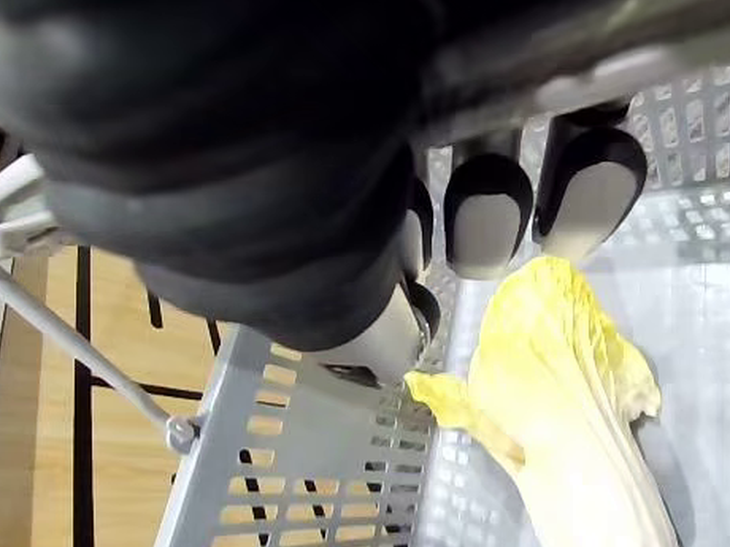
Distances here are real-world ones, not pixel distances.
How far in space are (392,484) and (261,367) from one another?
0.145m

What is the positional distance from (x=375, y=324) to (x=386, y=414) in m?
0.235

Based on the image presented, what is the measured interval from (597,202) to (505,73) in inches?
1.87

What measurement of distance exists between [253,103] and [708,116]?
292 mm

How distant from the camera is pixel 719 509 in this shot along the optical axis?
0.236 metres

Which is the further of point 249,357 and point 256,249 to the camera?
point 249,357

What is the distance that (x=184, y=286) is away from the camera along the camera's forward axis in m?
0.074

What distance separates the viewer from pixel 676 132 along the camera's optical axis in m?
0.264

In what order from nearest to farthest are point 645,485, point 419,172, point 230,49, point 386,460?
point 230,49, point 419,172, point 645,485, point 386,460

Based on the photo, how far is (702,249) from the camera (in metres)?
0.281

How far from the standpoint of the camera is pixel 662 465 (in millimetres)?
260

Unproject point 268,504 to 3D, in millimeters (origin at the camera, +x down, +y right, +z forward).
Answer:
(118, -49, 247)

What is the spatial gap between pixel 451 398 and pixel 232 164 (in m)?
0.266

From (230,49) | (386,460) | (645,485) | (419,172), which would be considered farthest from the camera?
(386,460)

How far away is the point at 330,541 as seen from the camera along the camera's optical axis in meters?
0.281

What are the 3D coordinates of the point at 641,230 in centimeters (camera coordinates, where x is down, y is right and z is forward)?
(-2.8, 18.3, 30.9)

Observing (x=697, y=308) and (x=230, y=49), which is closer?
(x=230, y=49)

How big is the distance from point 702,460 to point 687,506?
2.5 cm

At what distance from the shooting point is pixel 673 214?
29.8cm

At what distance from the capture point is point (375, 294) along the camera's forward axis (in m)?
0.084

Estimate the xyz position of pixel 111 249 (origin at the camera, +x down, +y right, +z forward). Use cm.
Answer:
(-0.3, -3.6, 7.0)

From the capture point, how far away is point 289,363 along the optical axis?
25.7cm

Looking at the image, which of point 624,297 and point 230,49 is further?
point 624,297
